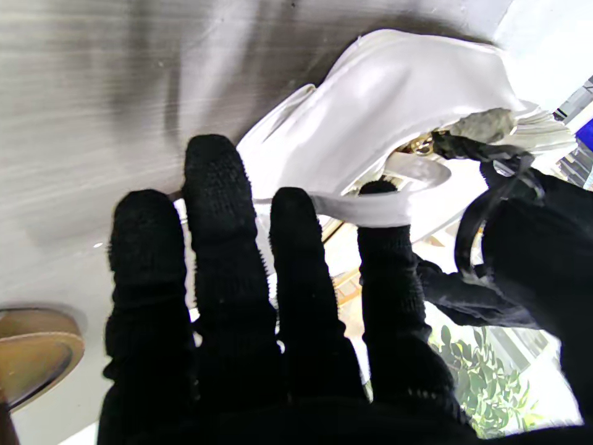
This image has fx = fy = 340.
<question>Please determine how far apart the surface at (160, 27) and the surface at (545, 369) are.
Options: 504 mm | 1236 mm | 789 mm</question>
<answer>1236 mm</answer>
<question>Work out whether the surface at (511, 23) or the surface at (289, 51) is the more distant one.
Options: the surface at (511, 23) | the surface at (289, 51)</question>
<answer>the surface at (511, 23)</answer>
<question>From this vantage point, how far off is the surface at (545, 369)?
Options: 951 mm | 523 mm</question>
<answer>951 mm</answer>
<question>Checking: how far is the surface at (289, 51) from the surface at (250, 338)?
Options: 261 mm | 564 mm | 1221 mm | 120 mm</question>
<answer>120 mm</answer>
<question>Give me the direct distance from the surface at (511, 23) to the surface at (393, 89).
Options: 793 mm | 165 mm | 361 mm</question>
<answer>165 mm</answer>
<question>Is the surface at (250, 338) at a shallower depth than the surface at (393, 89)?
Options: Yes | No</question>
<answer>Yes</answer>
